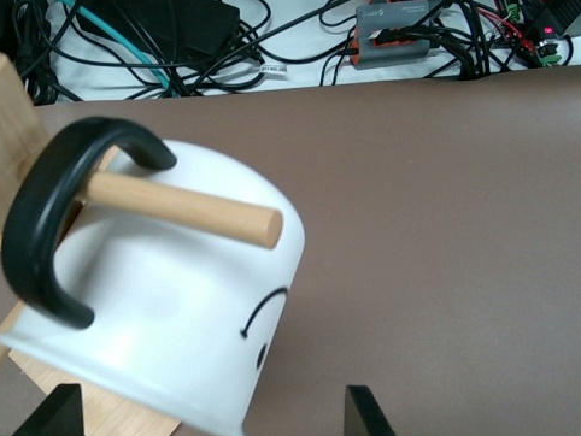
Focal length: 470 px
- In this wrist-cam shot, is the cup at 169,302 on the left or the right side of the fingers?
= left
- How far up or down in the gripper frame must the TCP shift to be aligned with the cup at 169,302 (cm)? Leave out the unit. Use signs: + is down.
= -4.4
